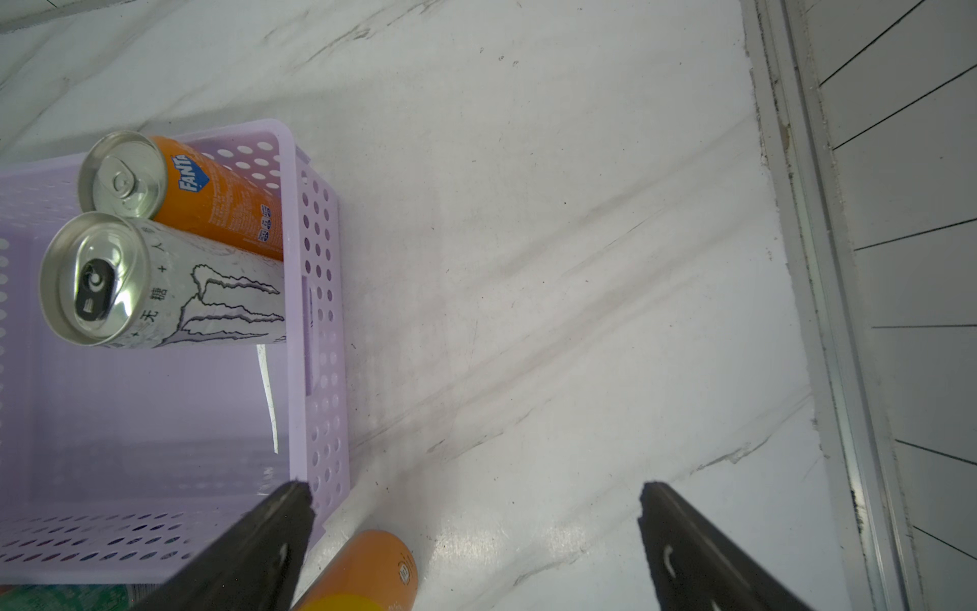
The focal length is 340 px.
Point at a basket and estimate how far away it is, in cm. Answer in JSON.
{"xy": [140, 459], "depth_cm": 29.5}
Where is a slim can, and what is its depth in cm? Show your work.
Position in the image: (140, 285)
Opposite edges: (162, 225), (162, 345)
Size in pixels = 345 − 225 = 120 px
Actual size ≈ 5.3 cm
Depth = focal length × actual size ÷ size in pixels = 340 × 5.3 ÷ 120 = 15.0 cm
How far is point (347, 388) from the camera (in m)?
0.278
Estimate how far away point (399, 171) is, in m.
0.289
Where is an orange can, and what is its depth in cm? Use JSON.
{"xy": [368, 580], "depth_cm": 20.8}
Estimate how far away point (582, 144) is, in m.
0.273
